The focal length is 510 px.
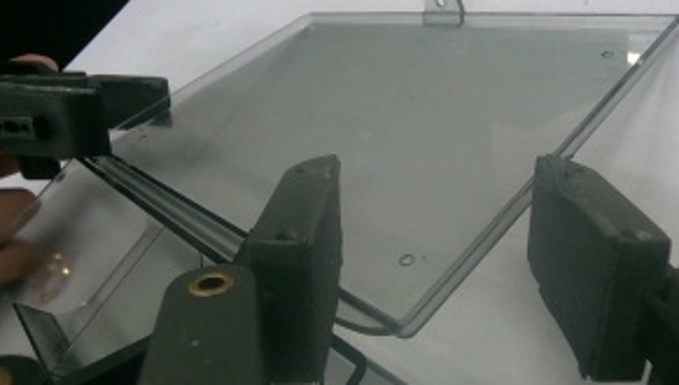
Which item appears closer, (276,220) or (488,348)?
(276,220)

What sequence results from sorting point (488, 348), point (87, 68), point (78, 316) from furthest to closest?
point (87, 68), point (78, 316), point (488, 348)

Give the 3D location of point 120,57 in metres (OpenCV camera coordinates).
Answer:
(-0.167, -0.104, 0.416)

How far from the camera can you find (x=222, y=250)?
0.370 feet

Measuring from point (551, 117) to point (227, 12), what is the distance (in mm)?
268

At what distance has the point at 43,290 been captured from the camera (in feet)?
0.722

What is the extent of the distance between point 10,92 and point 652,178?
0.207m

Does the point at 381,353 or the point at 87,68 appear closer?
the point at 381,353

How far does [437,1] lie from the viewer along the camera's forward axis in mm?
211

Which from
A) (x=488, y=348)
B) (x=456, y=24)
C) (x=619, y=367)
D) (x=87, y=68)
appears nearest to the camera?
(x=619, y=367)

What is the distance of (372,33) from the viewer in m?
0.228

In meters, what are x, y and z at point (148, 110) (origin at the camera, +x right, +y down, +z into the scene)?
(-0.083, -0.036, 0.236)

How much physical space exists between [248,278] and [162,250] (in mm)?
160

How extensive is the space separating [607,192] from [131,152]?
0.596ft

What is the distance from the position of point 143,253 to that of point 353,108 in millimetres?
109

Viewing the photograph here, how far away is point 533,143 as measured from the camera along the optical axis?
13.4cm

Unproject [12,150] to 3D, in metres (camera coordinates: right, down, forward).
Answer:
(-0.116, -0.015, 0.196)

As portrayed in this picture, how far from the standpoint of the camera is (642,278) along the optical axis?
0.067 m

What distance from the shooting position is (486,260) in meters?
0.128

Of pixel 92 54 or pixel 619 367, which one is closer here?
pixel 619 367

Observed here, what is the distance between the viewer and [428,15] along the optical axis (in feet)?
0.697

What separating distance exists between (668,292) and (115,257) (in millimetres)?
217

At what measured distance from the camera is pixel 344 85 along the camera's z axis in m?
0.212
